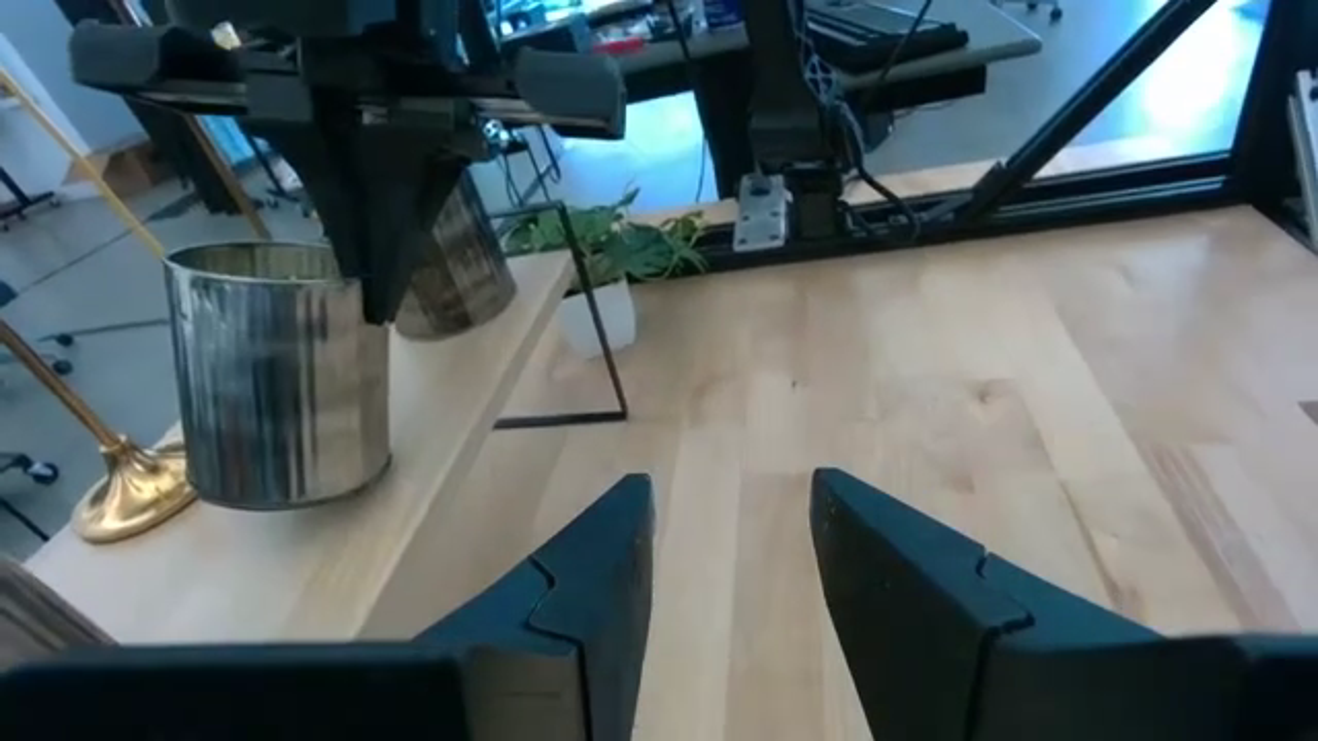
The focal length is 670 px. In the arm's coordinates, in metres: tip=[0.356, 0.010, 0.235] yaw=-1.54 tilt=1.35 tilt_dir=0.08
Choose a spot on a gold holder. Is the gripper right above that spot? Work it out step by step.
Gold holder: pixel (145, 492)
Where the gripper would land: below the image
Gap right in the image: about -0.268 m
Gap up in the image: about 0.139 m
Image right, in the arm's axes = (cos(yaw), sin(yaw)) = (cos(-1.54), sin(-1.54)) = (0.031, -1.000)
Image up, in the arm's axes = (-sin(yaw), cos(yaw)) = (1.000, 0.031)
Move = gap right * image right + gap up * image up = -0.268 * (0.031, -1.000) + 0.139 * (1.000, 0.031) = (0.131, 0.272) m
New position = tip + move = (0.356, 0.010) + (0.131, 0.272) = (0.487, 0.282) m
Distance to move = sqrt(0.131^2 + 0.272^2) = 0.302 m
Lined up (within 0.02 m)? 0.302 >= 0.02, so no
